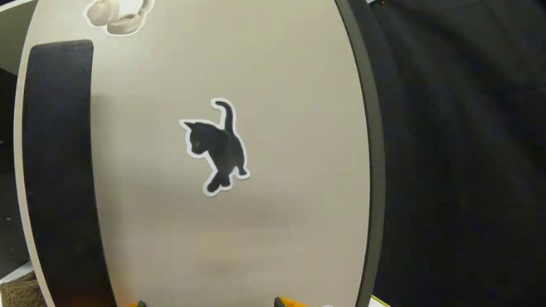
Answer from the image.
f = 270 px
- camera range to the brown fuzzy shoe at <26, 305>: 118 millimetres
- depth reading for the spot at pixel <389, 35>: 913 millimetres
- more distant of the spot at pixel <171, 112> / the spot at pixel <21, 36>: The spot at pixel <21, 36>
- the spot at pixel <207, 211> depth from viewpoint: 134 millimetres
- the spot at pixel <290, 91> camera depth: 162 millimetres
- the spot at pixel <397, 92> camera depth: 901 millimetres
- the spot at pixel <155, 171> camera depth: 123 millimetres
